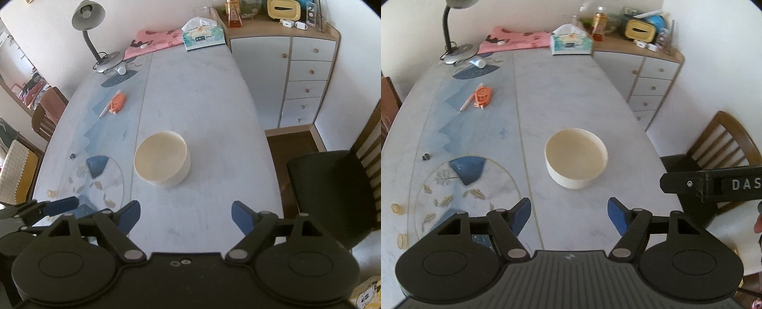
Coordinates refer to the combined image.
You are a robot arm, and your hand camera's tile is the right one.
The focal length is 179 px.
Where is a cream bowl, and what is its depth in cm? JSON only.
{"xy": [576, 160], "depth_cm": 36.3}
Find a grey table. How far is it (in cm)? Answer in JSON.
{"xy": [562, 95], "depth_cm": 48.6}
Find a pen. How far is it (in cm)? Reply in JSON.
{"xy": [467, 102], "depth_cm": 42.9}
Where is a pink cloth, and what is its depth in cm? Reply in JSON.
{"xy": [516, 39], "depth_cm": 70.5}
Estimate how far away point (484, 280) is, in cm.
4.1
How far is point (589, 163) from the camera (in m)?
0.352
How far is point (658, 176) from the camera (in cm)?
36.5
